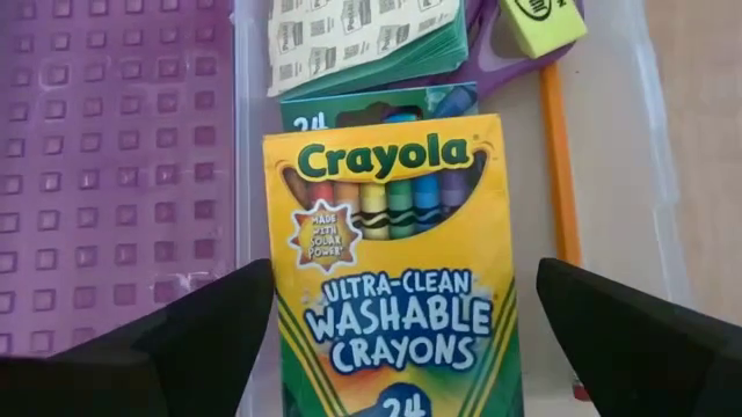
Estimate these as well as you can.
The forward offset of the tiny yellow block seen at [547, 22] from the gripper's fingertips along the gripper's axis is 4.1 centimeters.
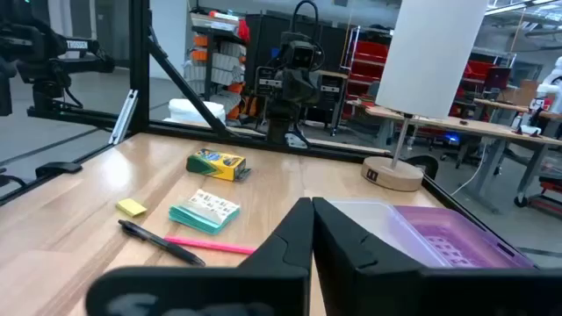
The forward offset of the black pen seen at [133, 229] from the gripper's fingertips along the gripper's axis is 20.5 centimeters.
